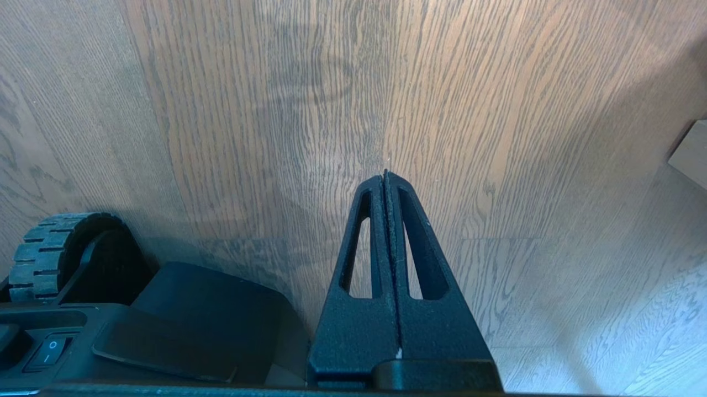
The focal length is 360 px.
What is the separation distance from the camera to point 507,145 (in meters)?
0.428

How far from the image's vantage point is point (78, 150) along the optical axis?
0.411 m

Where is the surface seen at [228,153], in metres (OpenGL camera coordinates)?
(-0.145, 0.053, -0.420)

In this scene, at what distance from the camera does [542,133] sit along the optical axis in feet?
1.376

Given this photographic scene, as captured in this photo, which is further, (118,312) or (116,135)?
(116,135)

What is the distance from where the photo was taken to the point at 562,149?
0.434 m

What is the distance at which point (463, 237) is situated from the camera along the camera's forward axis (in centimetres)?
51.8

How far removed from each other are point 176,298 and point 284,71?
305 mm

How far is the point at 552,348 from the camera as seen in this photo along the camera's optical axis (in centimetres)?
71.0

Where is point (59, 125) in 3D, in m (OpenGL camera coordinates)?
(-0.324, 0.081, -0.392)

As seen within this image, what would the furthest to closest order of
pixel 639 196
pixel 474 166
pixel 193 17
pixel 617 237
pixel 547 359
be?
pixel 547 359 > pixel 617 237 > pixel 639 196 > pixel 474 166 > pixel 193 17

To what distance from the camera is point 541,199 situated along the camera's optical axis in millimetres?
479

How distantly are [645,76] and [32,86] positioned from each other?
65.5 cm

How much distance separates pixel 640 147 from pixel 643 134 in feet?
0.063

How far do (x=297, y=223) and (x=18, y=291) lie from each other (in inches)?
11.83

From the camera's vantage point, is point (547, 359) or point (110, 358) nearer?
point (110, 358)

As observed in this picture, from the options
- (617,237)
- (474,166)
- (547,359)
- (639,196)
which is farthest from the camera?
(547,359)

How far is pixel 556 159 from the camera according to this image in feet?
1.448

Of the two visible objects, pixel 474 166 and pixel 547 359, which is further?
pixel 547 359

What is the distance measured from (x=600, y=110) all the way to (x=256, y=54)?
0.391 meters

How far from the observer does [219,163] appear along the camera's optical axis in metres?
0.428

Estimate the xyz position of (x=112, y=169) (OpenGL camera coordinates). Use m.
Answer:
(-0.288, 0.036, -0.426)

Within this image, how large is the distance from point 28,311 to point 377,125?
38.8 centimetres
